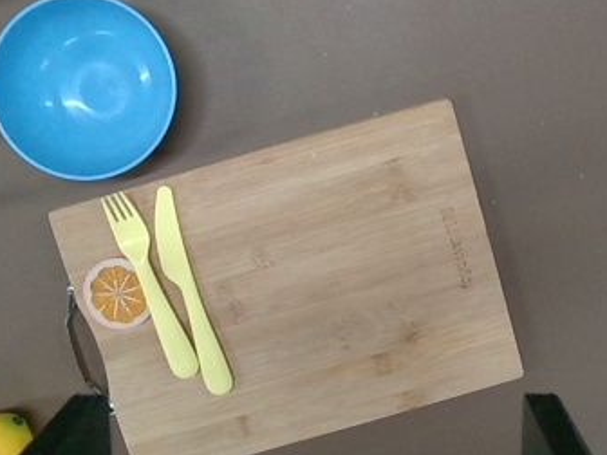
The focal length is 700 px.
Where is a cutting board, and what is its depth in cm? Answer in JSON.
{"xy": [342, 253], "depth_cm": 55.7}
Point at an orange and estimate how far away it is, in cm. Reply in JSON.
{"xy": [112, 295], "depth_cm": 55.2}
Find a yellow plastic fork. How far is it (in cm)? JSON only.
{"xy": [125, 219], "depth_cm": 54.6}
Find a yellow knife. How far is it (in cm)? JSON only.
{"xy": [168, 237], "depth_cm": 54.9}
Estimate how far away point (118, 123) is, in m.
0.54
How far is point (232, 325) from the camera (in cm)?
56.0
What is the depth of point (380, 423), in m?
0.58
